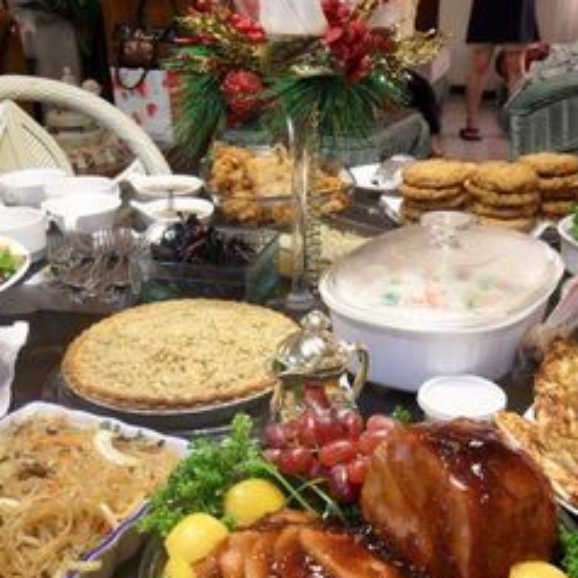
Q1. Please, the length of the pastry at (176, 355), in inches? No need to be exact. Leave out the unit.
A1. 10

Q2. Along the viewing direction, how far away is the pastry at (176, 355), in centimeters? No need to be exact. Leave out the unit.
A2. 118

